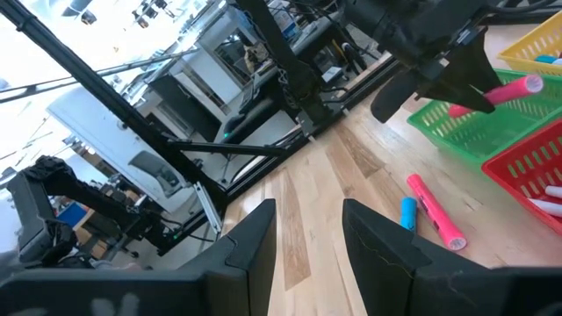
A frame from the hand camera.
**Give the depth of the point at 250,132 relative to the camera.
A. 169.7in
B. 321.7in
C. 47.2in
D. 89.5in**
C.

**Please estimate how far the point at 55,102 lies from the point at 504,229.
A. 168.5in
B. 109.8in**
A.

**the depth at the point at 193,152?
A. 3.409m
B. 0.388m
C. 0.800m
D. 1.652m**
C.

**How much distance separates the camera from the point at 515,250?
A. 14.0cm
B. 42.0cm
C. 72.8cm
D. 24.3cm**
D.

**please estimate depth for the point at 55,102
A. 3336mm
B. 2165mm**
A.

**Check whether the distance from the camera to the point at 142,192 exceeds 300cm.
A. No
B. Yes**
B.

